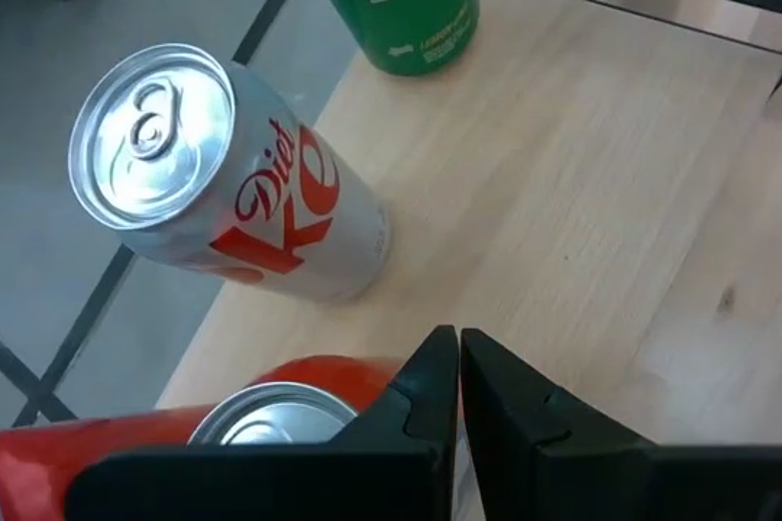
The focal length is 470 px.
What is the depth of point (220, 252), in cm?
13.4
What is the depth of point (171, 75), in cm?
12.9
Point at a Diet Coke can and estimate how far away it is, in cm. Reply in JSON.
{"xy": [223, 172], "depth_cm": 11.9}
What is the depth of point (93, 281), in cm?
154.5
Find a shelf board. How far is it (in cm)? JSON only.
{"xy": [601, 217], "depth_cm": 20.9}
